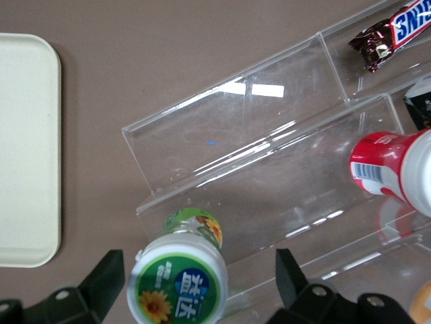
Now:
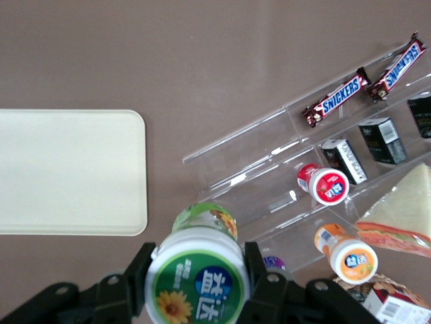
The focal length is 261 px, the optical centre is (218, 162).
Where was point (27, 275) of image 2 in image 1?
out of view
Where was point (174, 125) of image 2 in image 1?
[114, 67]
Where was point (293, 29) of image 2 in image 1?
out of view
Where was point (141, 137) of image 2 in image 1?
[53, 87]
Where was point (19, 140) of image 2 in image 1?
out of view
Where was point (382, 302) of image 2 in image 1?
out of view
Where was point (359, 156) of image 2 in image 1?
out of view
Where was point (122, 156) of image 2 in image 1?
[20, 120]
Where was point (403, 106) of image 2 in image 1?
out of view
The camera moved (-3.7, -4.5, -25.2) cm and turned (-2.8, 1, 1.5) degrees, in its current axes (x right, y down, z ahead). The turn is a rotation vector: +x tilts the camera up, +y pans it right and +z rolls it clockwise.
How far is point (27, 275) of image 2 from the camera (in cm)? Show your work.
In image 1: out of view, so can't triangulate
Depth ≈ 57.8 cm
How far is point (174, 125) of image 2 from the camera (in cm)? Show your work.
In image 1: (114, 67)
Lens distortion: small
With the camera's turn undone = (114, 67) rotated by (2.8, -1, -1.5) degrees = (104, 54)
Shift in y = 54 − 125 = -71 px
Pixels from centre = 54 − 162 = -108 px
Depth = (focal length × move down − pixels from centre × move ahead) / shift = (261 × (-4.5) − (-108) × (-25.2)) / (-71) = (-1174.5 − 2721.6) / (-71) = -3896.1 / (-71) = 54.9 cm
